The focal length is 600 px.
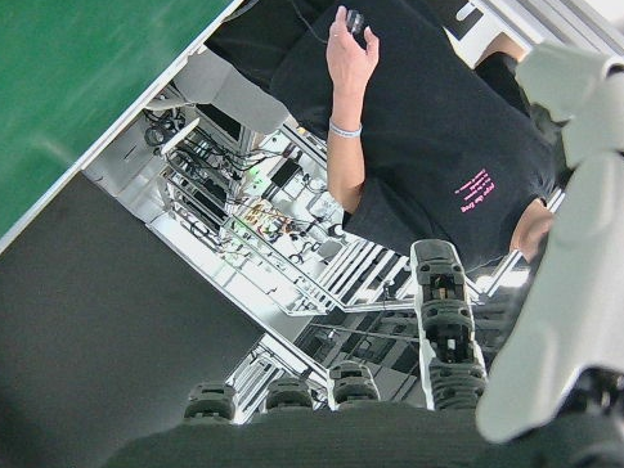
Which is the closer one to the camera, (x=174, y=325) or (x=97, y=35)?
(x=97, y=35)

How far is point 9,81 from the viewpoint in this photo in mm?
181

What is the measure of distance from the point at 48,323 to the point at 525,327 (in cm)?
54.2

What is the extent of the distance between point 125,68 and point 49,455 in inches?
17.81

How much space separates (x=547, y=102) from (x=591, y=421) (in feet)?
0.204

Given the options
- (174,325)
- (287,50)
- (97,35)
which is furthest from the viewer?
(287,50)

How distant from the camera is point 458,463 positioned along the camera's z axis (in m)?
0.087

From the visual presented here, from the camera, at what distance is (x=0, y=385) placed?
0.555 m

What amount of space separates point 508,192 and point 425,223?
18.4 cm

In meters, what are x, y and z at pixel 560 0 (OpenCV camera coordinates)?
(0.220, -0.207, 0.535)

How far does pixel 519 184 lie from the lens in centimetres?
123.5

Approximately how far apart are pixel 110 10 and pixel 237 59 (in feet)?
3.306

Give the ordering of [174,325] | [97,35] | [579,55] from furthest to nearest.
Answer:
[174,325], [97,35], [579,55]

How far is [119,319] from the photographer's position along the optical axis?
1.761ft

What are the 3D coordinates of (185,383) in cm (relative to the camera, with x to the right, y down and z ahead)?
(-11.3, 13.4, 53.0)

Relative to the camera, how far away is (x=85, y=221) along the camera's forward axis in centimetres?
54.1

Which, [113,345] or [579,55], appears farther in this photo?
[113,345]

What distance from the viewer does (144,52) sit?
23.6cm

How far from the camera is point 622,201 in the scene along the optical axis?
8.5 centimetres

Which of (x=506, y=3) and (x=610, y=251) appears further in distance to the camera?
(x=506, y=3)

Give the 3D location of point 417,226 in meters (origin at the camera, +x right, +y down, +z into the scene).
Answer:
(0.217, -0.014, 1.231)

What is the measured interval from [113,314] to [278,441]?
0.476 meters

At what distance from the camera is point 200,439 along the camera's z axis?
0.099 meters
